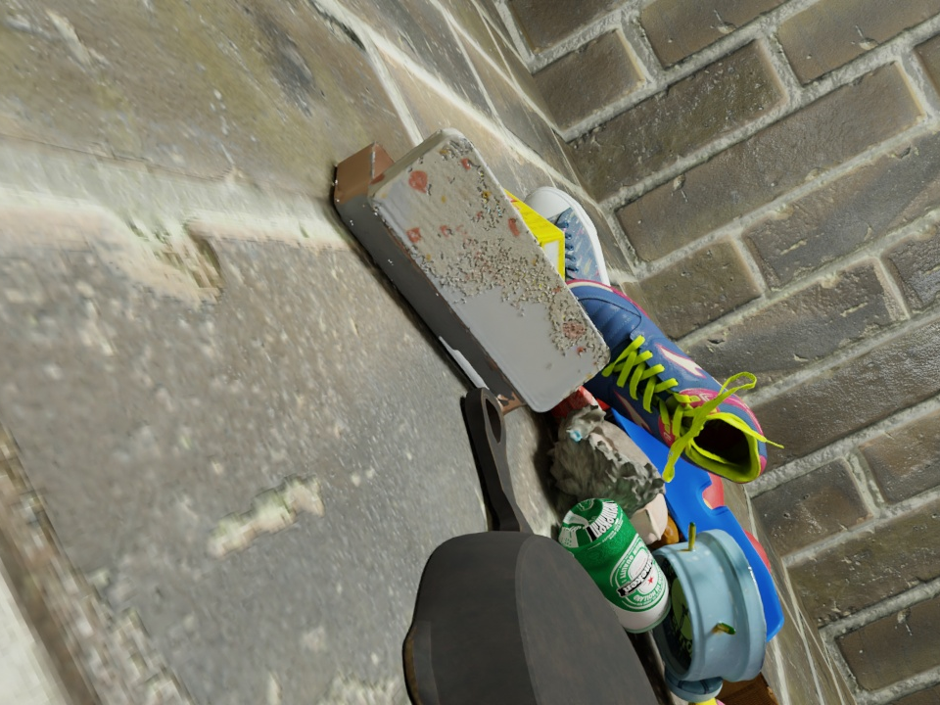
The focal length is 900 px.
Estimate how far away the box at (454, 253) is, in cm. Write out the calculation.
Opposite edges: (372, 143), (557, 402)
Physical span across the view ~ 22.2 cm
Apparent span = sqrt((557 - 372)**2 + (402 - 143)**2) = 318 px
Depth = focal length * physical span / apparent span = 900 * 22.2 / 318 = 62.8 cm
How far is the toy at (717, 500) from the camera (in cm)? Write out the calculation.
Opposite edges: (699, 493), (770, 567)
Physical span across the view ~ 12.4 cm
Apparent span = sqrt((770 - 699)**2 + (567 - 493)**2) = 103 px
Depth = focal length * physical span / apparent span = 900 * 12.4 / 103 = 108.3 cm
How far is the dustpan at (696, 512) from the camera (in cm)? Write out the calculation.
Opposite edges: (637, 426), (768, 640)
Physical span across the view ~ 25.6 cm
Apparent span = sqrt((768 - 637)**2 + (640 - 426)**2) = 251 px
Depth = focal length * physical span / apparent span = 900 * 25.6 / 251 = 91.8 cm
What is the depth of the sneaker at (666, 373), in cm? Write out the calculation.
Opposite edges: (568, 278), (753, 480)
Physical span across the view ~ 22.9 cm
Apparent span = sqrt((753 - 568)**2 + (480 - 278)**2) = 274 px
Depth = focal length * physical span / apparent span = 900 * 22.9 / 274 = 75.2 cm
